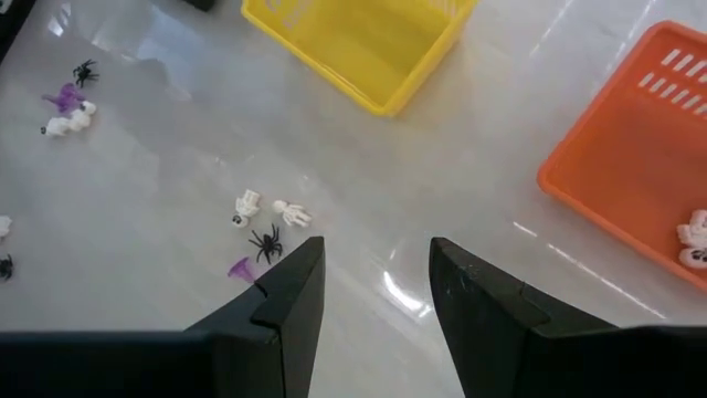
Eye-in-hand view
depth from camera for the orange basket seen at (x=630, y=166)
24.0 cm.

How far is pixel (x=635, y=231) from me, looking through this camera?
23.5 cm.

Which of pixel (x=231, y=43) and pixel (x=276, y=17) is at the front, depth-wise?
Pixel (x=276, y=17).

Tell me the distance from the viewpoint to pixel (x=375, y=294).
28.3 cm.

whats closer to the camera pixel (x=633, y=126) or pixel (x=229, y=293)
Pixel (x=633, y=126).

